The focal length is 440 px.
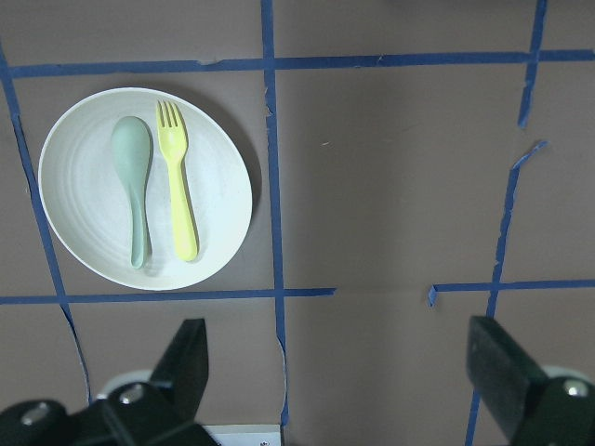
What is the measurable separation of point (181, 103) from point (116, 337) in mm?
282

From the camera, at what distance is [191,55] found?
0.39m

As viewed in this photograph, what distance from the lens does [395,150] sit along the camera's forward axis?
0.42 m

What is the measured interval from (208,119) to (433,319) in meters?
0.32

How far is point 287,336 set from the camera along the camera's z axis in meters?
0.50

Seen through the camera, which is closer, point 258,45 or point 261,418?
point 258,45

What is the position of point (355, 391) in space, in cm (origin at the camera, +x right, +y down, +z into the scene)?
(6.1, 20.7, 52.8)

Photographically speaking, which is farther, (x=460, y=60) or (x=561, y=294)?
(x=561, y=294)

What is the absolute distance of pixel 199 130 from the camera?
408 millimetres

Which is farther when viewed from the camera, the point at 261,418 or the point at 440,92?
the point at 261,418

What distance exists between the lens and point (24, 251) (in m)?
0.46

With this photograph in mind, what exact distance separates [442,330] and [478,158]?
0.20 metres

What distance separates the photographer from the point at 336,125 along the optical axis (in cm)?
41.1

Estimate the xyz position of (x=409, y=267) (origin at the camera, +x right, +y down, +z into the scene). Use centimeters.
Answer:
(11.2, 4.9, 46.7)

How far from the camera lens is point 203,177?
427 millimetres

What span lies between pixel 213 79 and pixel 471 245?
12.16 inches

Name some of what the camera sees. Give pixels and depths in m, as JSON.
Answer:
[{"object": "plate", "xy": [92, 186], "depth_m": 0.428}, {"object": "fork", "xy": [177, 186], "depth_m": 0.421}]

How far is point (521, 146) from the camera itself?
42.1 cm
